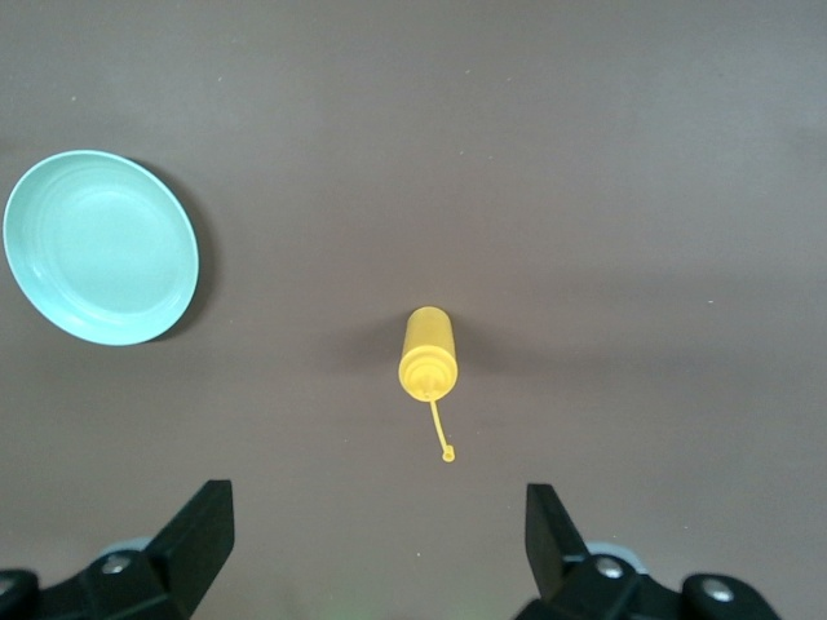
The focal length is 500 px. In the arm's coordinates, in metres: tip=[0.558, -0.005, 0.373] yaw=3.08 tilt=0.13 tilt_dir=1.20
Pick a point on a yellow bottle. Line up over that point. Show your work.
Yellow bottle: at (429, 371)
Where the gripper would land: (416, 282)
Error right in the image ≈ 0.014 m
Error up in the image ≈ -0.043 m
Image right, in the arm's axes = (cos(yaw), sin(yaw)) = (cos(3.08), sin(3.08)) = (-0.998, 0.062)
Image up, in the arm's axes = (-sin(yaw), cos(yaw)) = (-0.062, -0.998)
Move = error right × image right + error up × image up = 0.014 × (-0.998, 0.062) + (-0.043) × (-0.062, -0.998) = (-0.011, 0.044) m
Target = tip + move = (0.558, -0.005) + (-0.011, 0.044) = (0.547, 0.039) m
Distance to move = √((-0.011)² + 0.044²) = 0.045 m
Lined up before moving (within 0.02 m)? 0.045 ≥ 0.02, so no
